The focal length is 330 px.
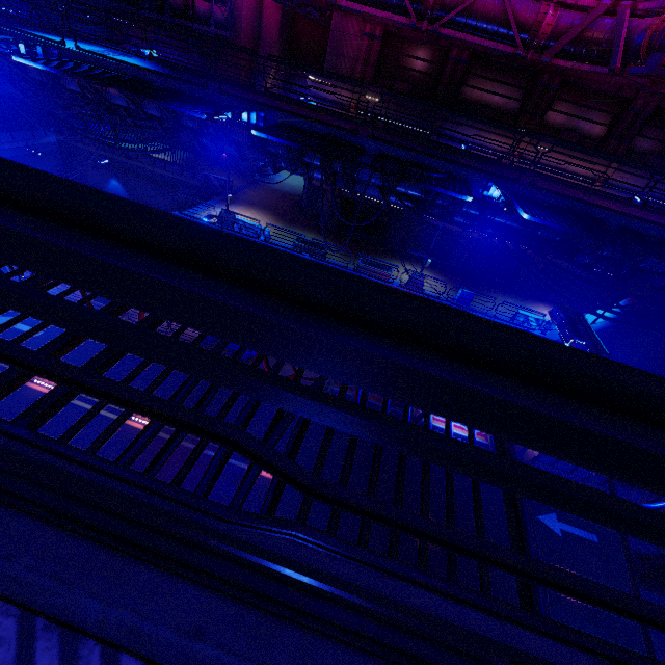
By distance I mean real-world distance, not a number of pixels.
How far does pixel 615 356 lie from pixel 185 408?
23.2 m

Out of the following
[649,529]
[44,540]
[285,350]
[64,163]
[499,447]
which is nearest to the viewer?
[285,350]

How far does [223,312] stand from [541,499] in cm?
52

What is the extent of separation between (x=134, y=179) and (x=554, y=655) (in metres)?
35.0

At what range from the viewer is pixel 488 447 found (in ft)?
61.7

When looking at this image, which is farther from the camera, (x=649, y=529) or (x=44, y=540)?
(x=44, y=540)

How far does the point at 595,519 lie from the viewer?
48cm

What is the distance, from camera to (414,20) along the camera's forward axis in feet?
50.0

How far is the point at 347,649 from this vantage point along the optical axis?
3.60 feet

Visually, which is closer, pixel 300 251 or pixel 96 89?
pixel 96 89

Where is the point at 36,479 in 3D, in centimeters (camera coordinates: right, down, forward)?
(-113, 56, 127)

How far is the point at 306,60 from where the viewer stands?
31062 millimetres

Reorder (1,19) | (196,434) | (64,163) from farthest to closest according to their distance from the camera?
(64,163), (1,19), (196,434)

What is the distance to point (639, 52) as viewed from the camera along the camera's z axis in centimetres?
1261

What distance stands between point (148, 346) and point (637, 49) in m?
20.1

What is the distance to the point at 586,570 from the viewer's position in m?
14.7

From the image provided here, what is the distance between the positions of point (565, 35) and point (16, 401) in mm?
28823

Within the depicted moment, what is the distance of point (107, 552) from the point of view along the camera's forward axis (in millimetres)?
1153

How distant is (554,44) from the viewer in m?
14.5

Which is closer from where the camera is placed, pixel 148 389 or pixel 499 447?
pixel 148 389

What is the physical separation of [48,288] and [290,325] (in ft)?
10.5

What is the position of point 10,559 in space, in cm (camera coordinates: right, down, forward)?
(-105, 74, 108)

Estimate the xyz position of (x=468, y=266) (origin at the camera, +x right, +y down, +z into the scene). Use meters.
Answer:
(5.62, -2.73, 13.77)
